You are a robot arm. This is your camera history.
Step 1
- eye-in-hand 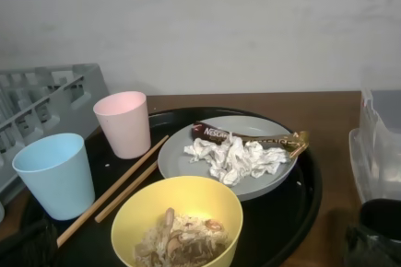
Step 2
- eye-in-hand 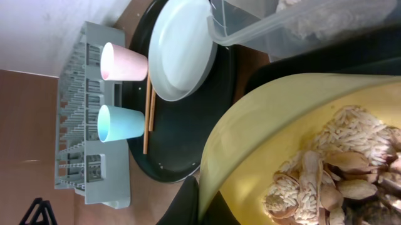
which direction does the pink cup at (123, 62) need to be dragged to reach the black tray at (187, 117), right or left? Right
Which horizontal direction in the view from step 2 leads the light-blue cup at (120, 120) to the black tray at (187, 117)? Right
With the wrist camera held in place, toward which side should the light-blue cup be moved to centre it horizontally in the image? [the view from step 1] Right
